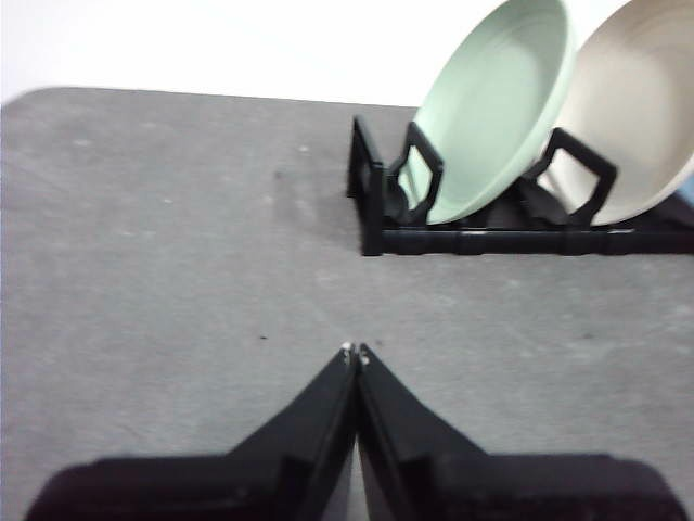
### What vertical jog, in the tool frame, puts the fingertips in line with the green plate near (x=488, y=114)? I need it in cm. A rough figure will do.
It's 4 cm up in the gripper's frame.

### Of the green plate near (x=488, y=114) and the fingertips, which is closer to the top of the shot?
The green plate near (x=488, y=114) is closer to the top edge than the fingertips.

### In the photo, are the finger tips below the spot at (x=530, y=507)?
No.

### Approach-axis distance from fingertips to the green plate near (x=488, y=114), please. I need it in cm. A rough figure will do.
32 cm in the pointing direction.

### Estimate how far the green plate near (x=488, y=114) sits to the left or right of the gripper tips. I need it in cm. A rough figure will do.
Should be 11 cm right.

